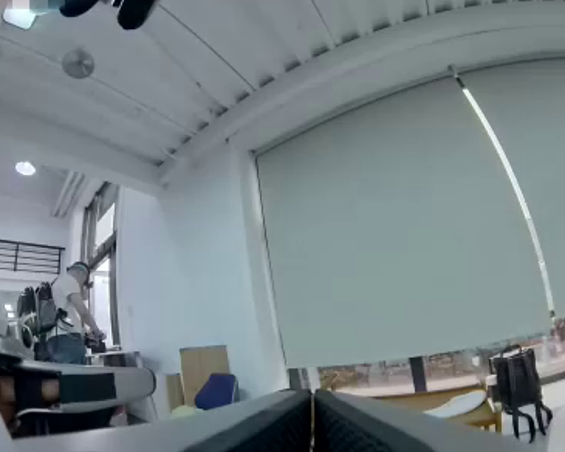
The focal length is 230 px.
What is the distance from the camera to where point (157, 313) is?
223.1cm

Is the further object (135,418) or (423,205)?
(135,418)

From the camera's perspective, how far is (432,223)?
1231 mm

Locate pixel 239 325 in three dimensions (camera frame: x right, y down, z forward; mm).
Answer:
(-328, 707, 1574)

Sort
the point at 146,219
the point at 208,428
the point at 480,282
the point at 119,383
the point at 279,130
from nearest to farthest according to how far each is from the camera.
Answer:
the point at 208,428, the point at 119,383, the point at 480,282, the point at 279,130, the point at 146,219

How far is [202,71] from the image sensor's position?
178.0cm

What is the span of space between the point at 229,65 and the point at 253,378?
7.760 ft

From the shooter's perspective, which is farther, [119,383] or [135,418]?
[135,418]

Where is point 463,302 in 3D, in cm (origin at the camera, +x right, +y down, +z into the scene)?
(100.1, 38.7, 101.1)

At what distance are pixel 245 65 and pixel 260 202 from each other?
1119 mm

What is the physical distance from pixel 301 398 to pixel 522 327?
1.514 meters

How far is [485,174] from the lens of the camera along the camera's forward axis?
1124 mm

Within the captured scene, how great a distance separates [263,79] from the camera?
1.907 m

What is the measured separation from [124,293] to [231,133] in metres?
2.448

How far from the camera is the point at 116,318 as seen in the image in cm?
343.3

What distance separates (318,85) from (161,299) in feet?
7.881

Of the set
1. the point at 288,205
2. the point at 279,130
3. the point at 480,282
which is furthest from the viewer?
the point at 279,130

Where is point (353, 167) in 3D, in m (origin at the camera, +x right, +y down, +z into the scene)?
(0.493, -0.423, 1.620)

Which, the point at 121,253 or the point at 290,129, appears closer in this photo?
the point at 290,129

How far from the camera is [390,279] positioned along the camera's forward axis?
1.275 m

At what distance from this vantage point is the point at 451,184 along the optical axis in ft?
4.025

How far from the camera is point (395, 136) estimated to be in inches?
59.44

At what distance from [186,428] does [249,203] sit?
1900 millimetres
